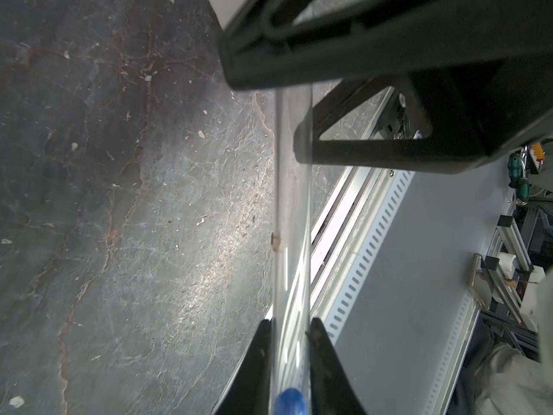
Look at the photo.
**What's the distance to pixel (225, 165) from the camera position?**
The camera is 22.6 centimetres from pixel (225, 165).

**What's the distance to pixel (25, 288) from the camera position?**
The camera is 17.0 centimetres from pixel (25, 288).

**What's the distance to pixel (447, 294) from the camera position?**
The camera is 46.4 centimetres from pixel (447, 294).

